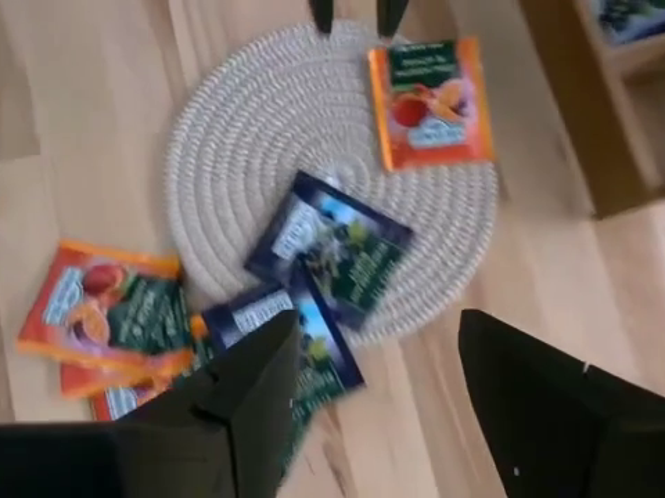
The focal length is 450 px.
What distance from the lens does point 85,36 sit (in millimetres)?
283

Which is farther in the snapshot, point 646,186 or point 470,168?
point 470,168

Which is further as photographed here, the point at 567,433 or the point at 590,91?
the point at 590,91

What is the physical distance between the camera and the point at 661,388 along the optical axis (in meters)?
0.254

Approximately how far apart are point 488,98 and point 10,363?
1.057 feet

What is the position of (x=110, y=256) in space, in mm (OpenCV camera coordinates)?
(-128, 4, 261)

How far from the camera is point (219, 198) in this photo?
263mm

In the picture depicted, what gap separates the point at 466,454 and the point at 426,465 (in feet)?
0.077

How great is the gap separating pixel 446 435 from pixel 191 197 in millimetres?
199

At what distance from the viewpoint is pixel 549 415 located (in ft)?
0.224

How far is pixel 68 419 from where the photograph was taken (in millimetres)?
251

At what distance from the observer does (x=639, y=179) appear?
0.733 ft

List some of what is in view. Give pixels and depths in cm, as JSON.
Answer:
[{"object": "blue sachets", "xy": [326, 249], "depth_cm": 25.2}]

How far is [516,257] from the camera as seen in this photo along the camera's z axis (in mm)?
264

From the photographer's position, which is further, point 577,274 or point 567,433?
point 577,274

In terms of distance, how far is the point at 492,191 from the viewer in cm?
26.3

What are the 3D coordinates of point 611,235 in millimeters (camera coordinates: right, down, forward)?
(169, -8, 266)

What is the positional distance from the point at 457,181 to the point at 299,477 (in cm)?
19.1
